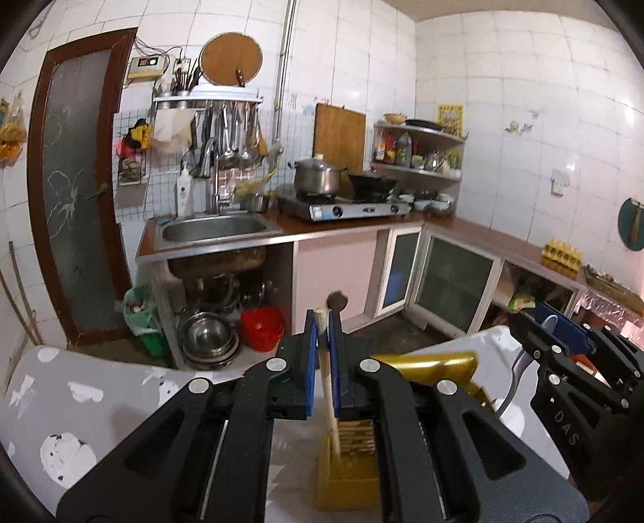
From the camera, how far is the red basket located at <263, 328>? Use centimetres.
117cm

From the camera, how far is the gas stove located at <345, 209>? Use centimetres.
117cm

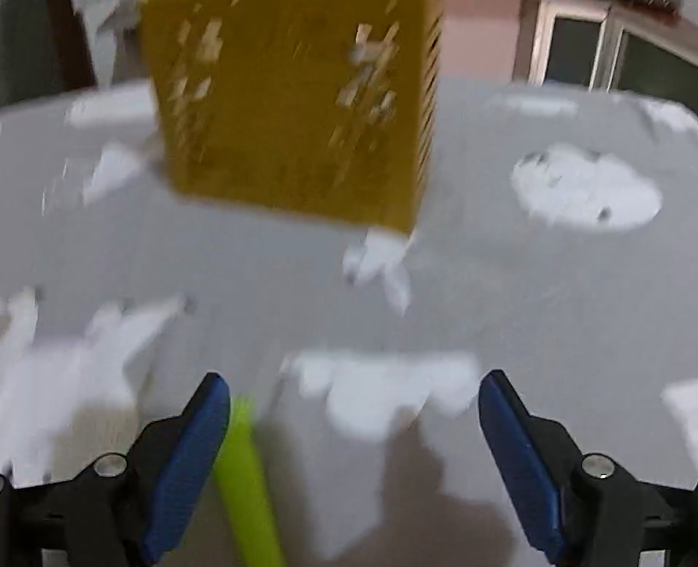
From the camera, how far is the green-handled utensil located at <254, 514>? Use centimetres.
13cm

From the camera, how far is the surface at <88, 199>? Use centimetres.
27cm

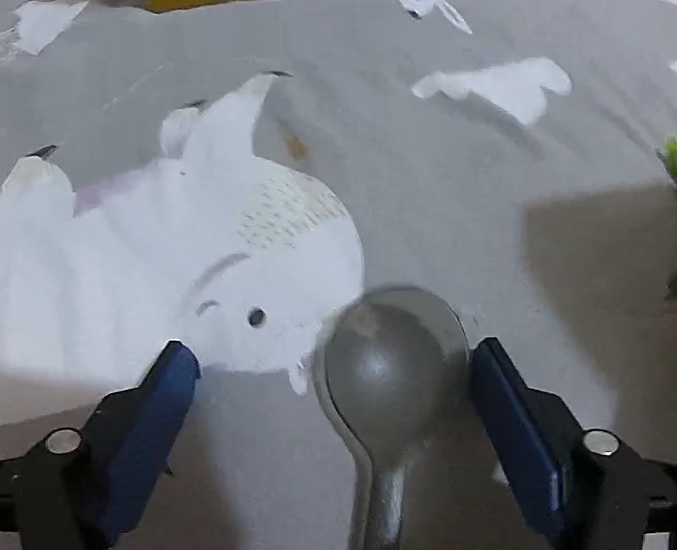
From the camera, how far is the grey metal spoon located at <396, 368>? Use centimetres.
12cm

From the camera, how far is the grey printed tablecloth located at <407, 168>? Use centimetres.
16cm

